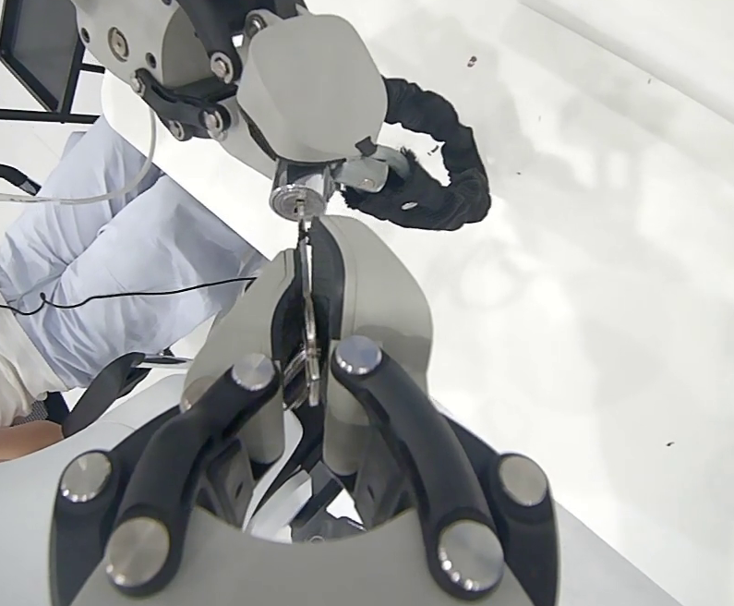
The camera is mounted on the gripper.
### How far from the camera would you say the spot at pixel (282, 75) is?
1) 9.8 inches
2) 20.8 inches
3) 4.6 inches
3) 4.6 inches

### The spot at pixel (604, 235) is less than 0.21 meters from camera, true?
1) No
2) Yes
1) No

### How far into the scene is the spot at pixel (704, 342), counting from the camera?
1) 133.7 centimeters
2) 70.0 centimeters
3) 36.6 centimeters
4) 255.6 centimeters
3) 36.6 centimeters

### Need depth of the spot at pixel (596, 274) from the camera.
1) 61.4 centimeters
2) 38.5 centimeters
2) 38.5 centimeters

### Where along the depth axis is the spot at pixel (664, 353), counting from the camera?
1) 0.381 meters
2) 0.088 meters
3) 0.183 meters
1) 0.381 meters

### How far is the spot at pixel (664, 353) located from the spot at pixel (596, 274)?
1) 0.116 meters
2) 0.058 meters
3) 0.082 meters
3) 0.082 meters

